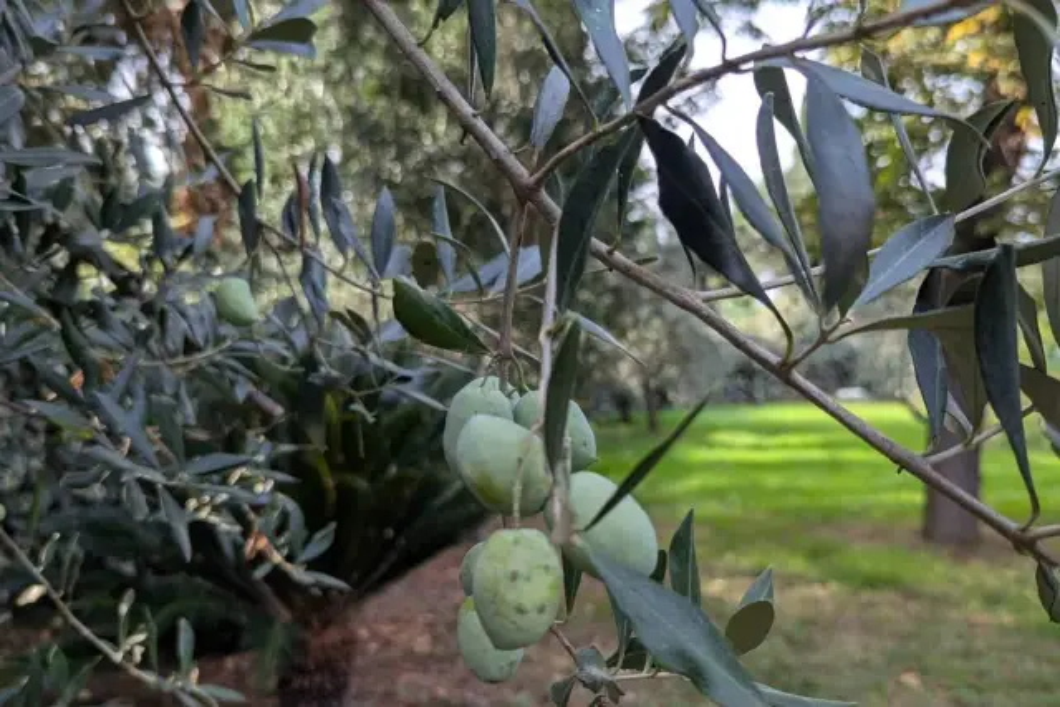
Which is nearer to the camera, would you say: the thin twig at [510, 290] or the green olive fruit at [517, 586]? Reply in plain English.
The green olive fruit is nearer.

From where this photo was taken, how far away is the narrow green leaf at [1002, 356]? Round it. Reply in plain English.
Estimated at 31 cm.

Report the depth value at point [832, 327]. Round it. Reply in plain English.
Point [832, 327] sits about 34 cm away.

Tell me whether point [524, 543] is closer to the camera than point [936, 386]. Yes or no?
Yes

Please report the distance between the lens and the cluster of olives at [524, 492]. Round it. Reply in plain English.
About 30 cm from the camera.

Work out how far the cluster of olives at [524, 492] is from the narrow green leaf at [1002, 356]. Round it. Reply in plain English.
Somewhere around 10 cm.

